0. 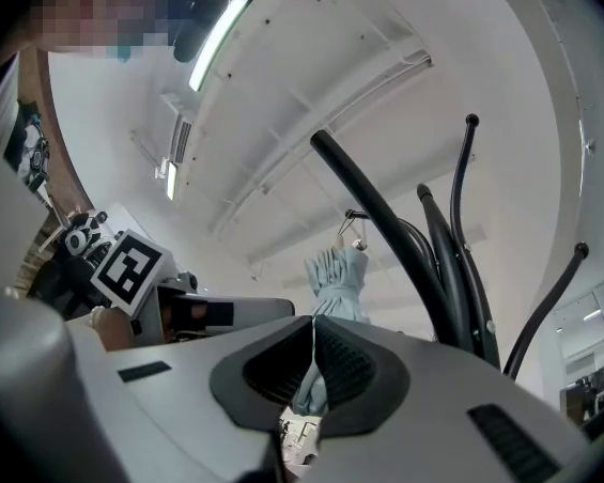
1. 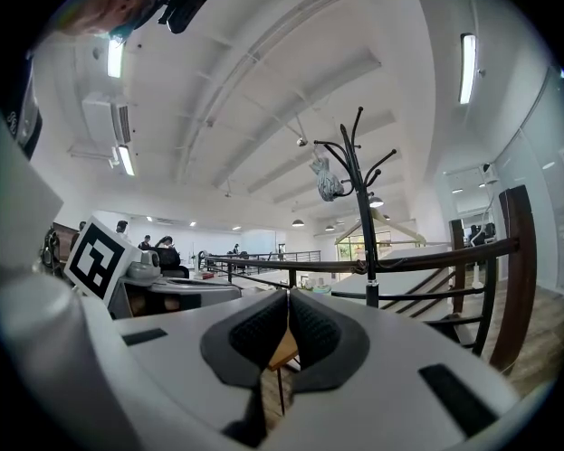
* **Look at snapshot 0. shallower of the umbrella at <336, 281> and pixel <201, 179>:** the umbrella at <336, 281>
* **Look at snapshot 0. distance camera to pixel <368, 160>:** 1.85 m
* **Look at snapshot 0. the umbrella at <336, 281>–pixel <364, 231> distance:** 2.12 m
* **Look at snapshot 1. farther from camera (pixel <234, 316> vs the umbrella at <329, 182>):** the umbrella at <329, 182>
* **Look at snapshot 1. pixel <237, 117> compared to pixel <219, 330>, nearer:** pixel <219, 330>
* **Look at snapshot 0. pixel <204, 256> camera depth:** 4.32 m
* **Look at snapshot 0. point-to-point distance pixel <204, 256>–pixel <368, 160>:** 4.66 m
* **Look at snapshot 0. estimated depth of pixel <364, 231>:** 2.15 m
